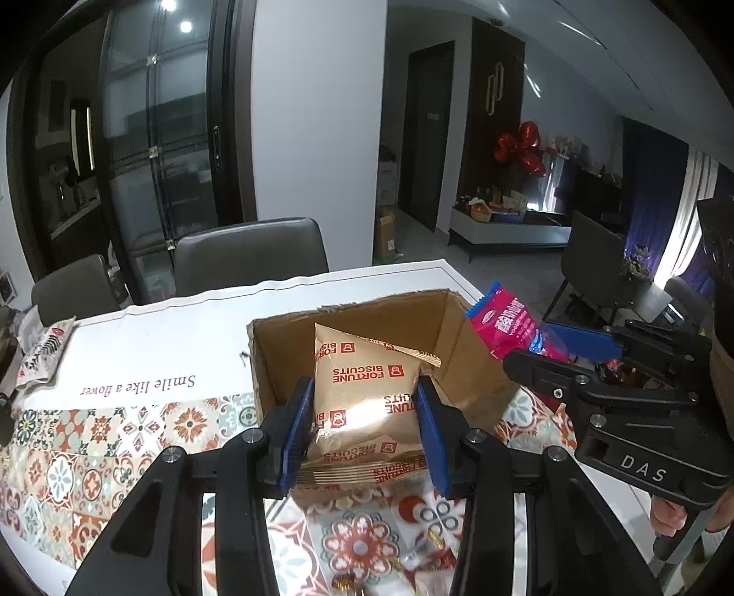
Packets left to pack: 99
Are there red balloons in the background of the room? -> Yes, there are.
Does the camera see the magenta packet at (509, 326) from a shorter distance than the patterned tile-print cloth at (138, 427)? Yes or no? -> yes
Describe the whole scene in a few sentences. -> A black gripper with blue pads is at a brown packet printed with red lettering, in front of an open cardboard box on a table with a patterned cover. Another gripper on the right is at a bright pink packet. Behind the table are dark chairs, a glass-paned door and a living area with red balloons.
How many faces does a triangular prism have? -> Five faces
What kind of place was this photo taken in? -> Inside a home, at a table
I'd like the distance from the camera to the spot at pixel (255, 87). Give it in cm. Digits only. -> 85.0
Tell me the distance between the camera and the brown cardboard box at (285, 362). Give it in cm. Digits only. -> 30.4
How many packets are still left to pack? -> There are 99 packets left to pack.
